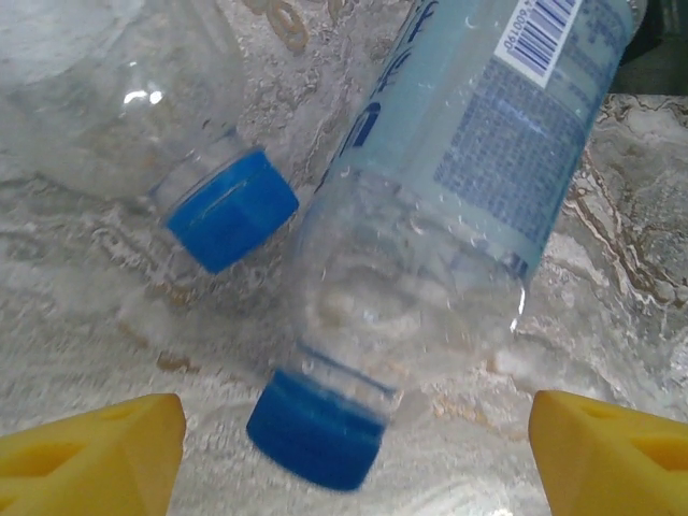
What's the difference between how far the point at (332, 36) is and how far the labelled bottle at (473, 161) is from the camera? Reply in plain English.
The distance from the camera to the point at (332, 36) minus the distance to the labelled bottle at (473, 161) comes out to 53 mm.
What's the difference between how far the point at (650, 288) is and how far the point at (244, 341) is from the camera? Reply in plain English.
The distance from the camera to the point at (650, 288) minus the distance to the point at (244, 341) comes out to 49 mm.
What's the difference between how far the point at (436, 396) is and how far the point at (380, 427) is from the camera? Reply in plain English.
The distance from the camera to the point at (436, 396) minus the distance to the point at (380, 427) comes out to 48 mm.
